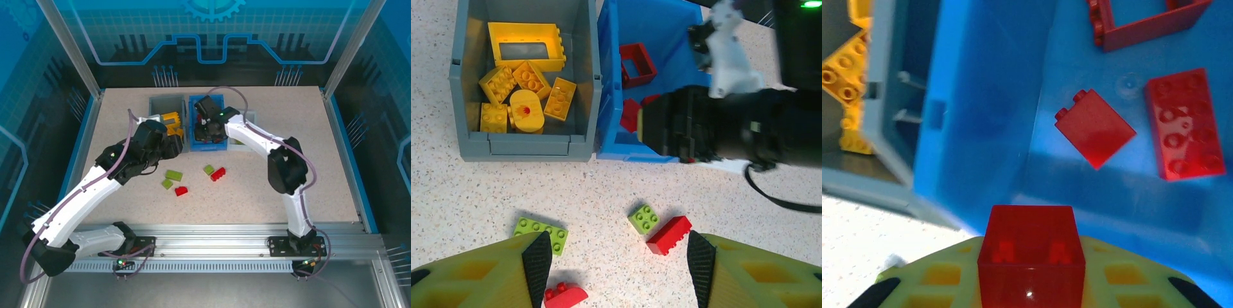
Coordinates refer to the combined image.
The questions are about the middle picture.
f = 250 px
Answer this for the image: point column 479, row 161 closer to the camera than the table at column 761, row 215? Answer yes or no.
=> Yes.
Camera distance of the blue bin at column 606, row 96, in millimeters? No need to be exact.
=> 308 mm.
Which one's further back, point column 439, row 47 or the grey bin at column 523, row 146?
=> Point column 439, row 47.
how far the blue bin at column 606, row 96 from the table at column 761, row 215
Report lengths in millimeters. No need to be exact.
=> 356 mm.
Checking: how far is point column 741, row 101 from my camera right now, in millimeters? No need to be exact.
=> 193 mm.
